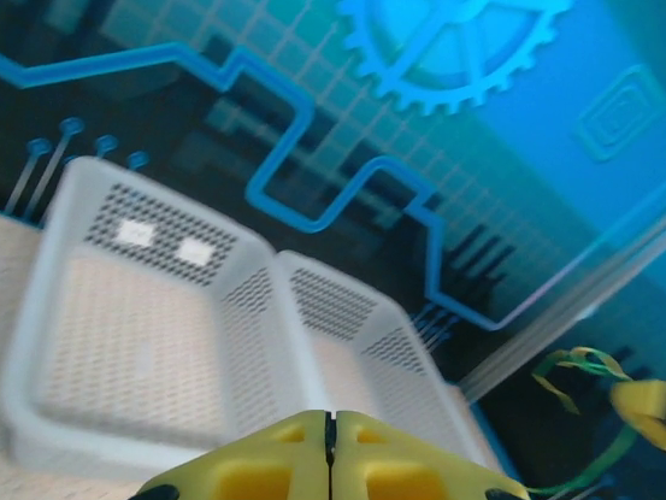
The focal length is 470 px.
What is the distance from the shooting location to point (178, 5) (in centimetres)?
46.0

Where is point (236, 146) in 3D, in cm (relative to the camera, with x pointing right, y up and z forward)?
(-11.5, 12.3, 56.2)

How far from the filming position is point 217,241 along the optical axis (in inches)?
23.94

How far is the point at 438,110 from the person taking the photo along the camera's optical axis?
23.95 inches

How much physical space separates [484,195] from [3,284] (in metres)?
0.623

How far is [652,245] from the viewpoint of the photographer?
83.8 cm

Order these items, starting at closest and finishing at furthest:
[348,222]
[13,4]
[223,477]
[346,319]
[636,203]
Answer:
[223,477] < [13,4] < [348,222] < [346,319] < [636,203]

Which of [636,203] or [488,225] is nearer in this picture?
[488,225]

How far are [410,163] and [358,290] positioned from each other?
217mm

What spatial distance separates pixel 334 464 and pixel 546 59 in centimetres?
66.2

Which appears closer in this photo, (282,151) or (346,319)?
(282,151)

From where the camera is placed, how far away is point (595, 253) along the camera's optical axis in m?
0.867

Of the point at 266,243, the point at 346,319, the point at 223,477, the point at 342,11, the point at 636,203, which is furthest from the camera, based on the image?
the point at 636,203

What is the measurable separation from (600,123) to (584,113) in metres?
0.038

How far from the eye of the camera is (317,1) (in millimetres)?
493

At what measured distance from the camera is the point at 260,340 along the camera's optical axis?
1.757ft

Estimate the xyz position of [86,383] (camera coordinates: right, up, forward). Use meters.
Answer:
(-0.225, -0.122, 0.416)

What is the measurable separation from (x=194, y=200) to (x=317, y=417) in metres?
0.540

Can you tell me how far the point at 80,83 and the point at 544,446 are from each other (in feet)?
3.045

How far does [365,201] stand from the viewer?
2.173ft

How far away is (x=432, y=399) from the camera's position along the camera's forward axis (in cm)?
65.6

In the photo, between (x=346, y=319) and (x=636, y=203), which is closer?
(x=346, y=319)

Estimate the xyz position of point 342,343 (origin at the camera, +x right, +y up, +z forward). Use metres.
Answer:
(0.016, -0.154, 0.767)
